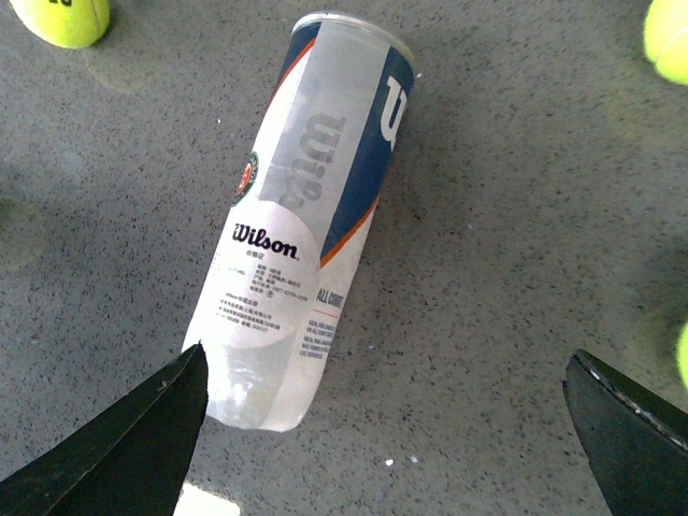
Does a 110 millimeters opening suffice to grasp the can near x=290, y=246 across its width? yep
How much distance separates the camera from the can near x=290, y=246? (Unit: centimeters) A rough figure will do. ~20 centimeters
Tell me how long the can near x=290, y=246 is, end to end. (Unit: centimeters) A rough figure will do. ~21 centimeters
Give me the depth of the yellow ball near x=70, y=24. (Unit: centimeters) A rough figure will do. ~33 centimeters
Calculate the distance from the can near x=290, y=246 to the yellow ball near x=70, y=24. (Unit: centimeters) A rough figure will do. ~29 centimeters
